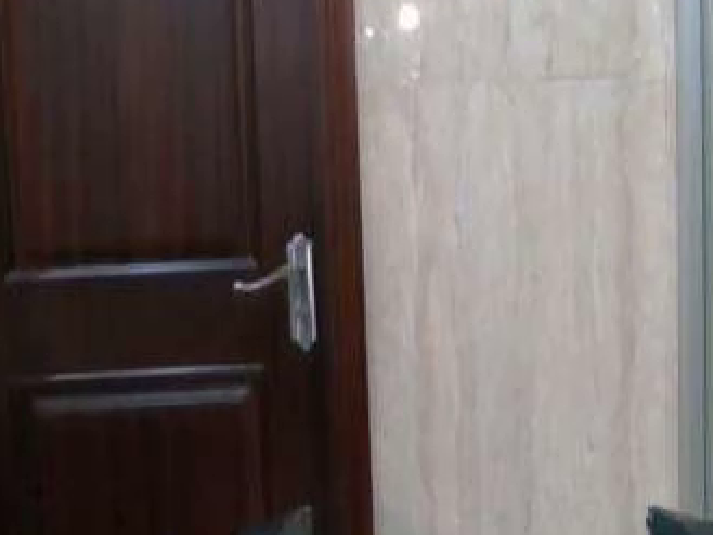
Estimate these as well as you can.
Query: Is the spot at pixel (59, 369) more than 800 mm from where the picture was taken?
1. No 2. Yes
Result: 2
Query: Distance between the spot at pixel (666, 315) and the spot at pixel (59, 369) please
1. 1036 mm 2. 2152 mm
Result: 1
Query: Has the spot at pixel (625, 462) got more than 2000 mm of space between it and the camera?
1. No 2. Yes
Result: 1
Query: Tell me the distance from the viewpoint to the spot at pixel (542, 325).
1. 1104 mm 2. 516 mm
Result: 1
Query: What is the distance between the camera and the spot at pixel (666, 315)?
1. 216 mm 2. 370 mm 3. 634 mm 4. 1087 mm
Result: 4
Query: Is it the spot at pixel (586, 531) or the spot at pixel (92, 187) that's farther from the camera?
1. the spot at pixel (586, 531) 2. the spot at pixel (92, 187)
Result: 2
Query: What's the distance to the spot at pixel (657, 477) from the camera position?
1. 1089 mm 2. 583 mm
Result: 1
